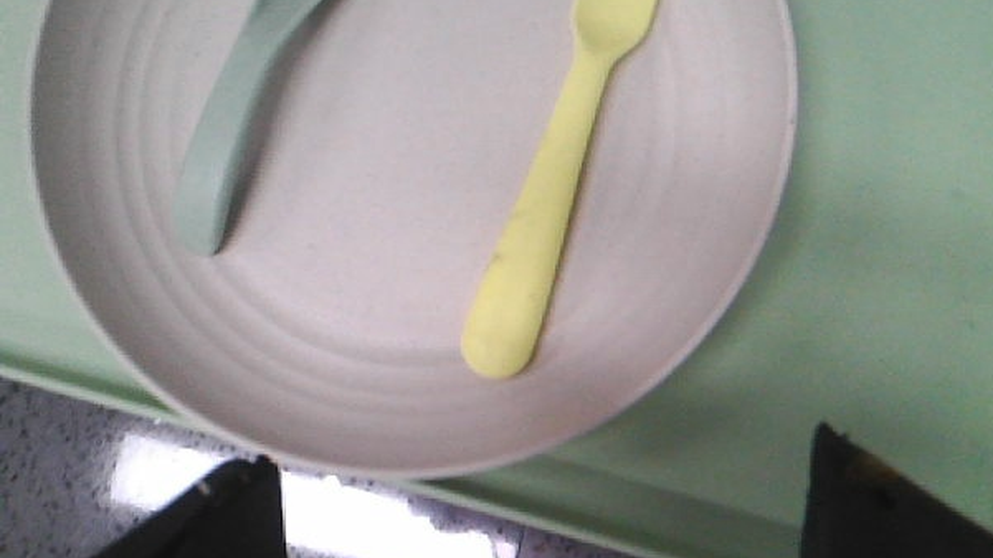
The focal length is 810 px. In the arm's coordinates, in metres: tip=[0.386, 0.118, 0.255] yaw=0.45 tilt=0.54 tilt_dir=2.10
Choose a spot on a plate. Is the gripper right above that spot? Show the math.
Plate: pixel (306, 342)
Going straight down, the gripper lands at: (563, 471)
Gap right in the image ≈ -0.077 m
Gap up in the image ≈ 0.041 m
Image right, in the arm's axes = (cos(yaw), sin(yaw)) = (cos(0.45), sin(0.45)) = (0.900, 0.435)
Image up, in the arm's axes = (-sin(yaw), cos(yaw)) = (-0.435, 0.900)
Move = gap right · image right + gap up · image up = -0.077 · (0.900, 0.435) + 0.041 · (-0.435, 0.900) = (-0.087, 0.003) m
Goal = tip + move = (0.386, 0.118) + (-0.087, 0.003) = (0.299, 0.121) m
Distance to move = √((-0.087)² + 0.003²) = 0.087 m
Lined up (within 0.02 m)? 0.087 ≥ 0.02, so no
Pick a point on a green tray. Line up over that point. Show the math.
Green tray: pixel (894, 316)
Going straight down, the gripper lands at: (563, 471)
Gap right in the image ≈ 0.104 m
Gap up in the image ≈ 0.044 m
Image right, in the arm's axes = (cos(yaw), sin(yaw)) = (cos(0.45), sin(0.45)) = (0.900, 0.435)
Image up, in the arm's axes = (-sin(yaw), cos(yaw)) = (-0.435, 0.900)
Move = gap right · image right + gap up · image up = 0.104 · (0.900, 0.435) + 0.044 · (-0.435, 0.900) = (0.074, 0.085) m
Goal = tip + move = (0.386, 0.118) + (0.074, 0.085) = (0.460, 0.203) m
Distance to move = √(0.074² + 0.085²) = 0.113 m
Already lined up (within 0.02 m)? 0.113 ≥ 0.02, so no
